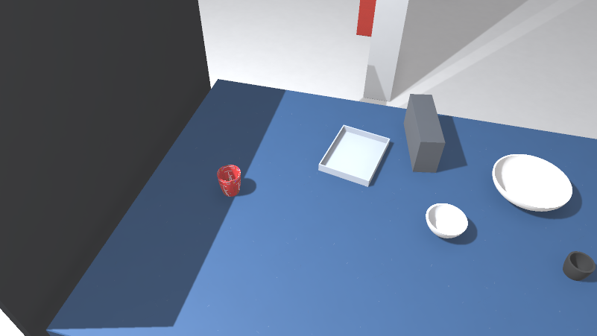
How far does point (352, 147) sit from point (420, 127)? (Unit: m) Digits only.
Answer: 0.187
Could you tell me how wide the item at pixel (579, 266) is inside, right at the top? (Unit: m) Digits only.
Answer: 0.042
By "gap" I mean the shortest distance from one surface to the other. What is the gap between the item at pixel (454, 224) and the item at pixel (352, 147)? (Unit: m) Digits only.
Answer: 0.155
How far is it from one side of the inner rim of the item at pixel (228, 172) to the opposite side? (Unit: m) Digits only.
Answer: 0.051
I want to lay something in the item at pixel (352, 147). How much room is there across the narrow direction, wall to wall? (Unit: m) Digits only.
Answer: 0.125
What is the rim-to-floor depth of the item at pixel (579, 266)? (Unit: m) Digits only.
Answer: 0.034
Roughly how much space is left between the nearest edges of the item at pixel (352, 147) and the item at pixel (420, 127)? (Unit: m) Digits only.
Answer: 0.050
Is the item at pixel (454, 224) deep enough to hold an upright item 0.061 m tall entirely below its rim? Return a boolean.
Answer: False
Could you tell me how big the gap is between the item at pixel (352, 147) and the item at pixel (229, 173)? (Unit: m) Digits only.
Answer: 0.198
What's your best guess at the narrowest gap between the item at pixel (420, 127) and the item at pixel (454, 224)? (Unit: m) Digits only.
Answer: 0.135
